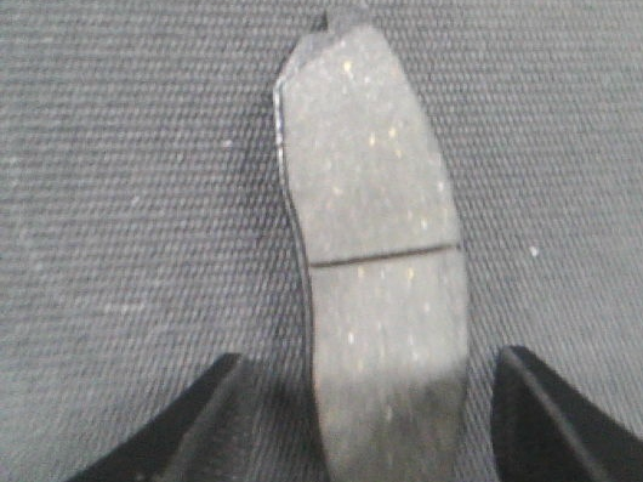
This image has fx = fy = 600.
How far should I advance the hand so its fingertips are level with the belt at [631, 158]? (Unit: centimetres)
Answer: 5.9 centimetres
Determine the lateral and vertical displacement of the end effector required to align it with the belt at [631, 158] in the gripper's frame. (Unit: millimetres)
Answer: 71 millimetres to the right, then 33 millimetres up
